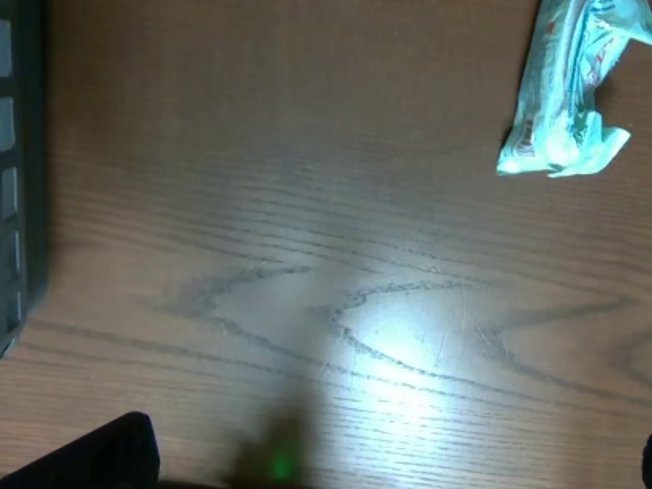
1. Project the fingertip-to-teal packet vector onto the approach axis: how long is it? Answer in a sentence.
In the gripper's forward direction, the gap from the tips to the teal packet measures 20.3 centimeters.
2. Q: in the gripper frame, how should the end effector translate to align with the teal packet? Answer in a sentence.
For the TCP to aim directly at the teal packet, the required in-plane correction is 9.6 centimeters to the right and 7.0 centimeters up.
